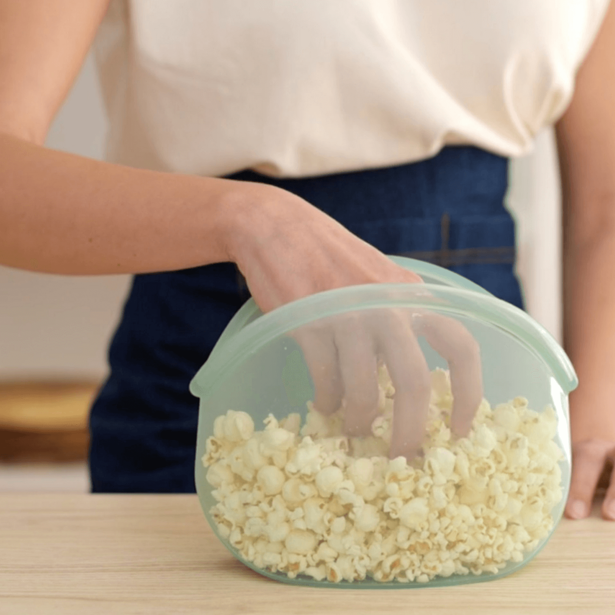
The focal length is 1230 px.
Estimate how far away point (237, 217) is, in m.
0.71
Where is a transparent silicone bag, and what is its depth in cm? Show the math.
Location: (356, 481)
Edges: (197, 454), (569, 441)
Size in pixels = √((569 - 197)² + (454 - 441)²) = 372 px
Actual size ≈ 20.5 cm
Depth = focal length × actual size / size in pixels = 1230 × 20.5 / 372 = 67.8 cm
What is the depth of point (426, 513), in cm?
67.0
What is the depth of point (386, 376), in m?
0.67
